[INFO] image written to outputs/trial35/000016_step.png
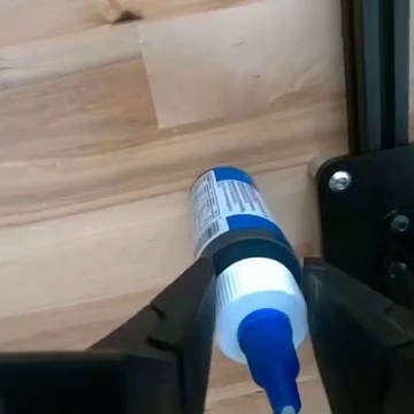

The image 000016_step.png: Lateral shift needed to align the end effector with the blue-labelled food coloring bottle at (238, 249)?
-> 0.6 cm to the left
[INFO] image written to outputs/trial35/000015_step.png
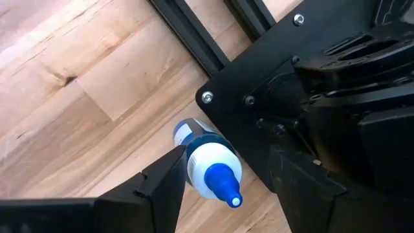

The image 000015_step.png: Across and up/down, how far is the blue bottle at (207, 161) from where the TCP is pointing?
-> 1.1 cm to the left, 0.4 cm down
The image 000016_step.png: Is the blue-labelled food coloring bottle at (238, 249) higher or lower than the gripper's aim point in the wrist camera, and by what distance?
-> 0.7 cm up
